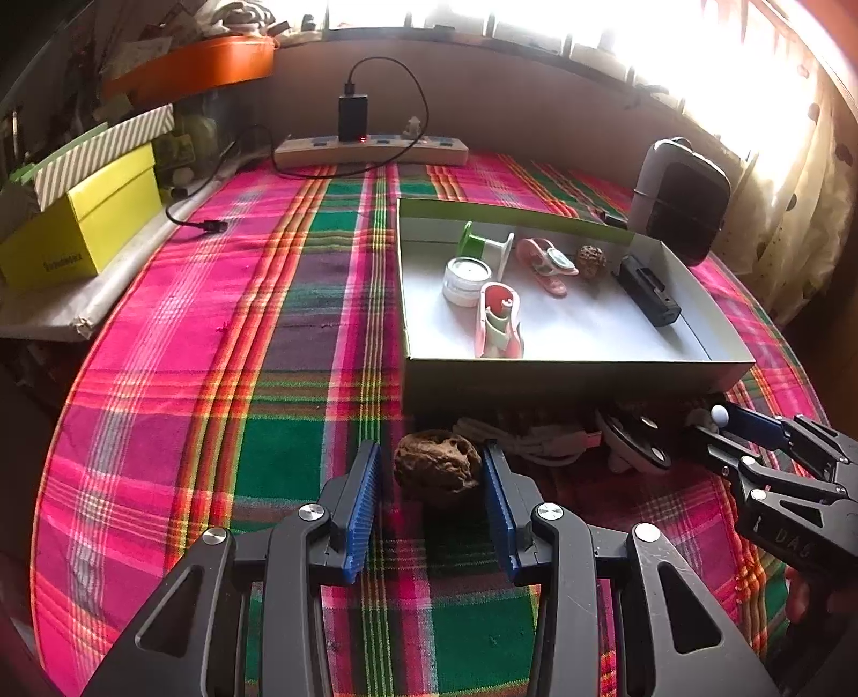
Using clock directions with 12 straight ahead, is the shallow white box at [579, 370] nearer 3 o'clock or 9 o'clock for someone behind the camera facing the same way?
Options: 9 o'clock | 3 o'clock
3 o'clock
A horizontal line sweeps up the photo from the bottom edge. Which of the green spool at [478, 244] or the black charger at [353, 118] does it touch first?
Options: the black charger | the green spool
the green spool
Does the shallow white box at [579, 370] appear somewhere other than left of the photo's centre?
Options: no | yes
yes
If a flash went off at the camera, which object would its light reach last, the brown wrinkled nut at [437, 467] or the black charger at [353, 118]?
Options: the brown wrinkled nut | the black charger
the black charger
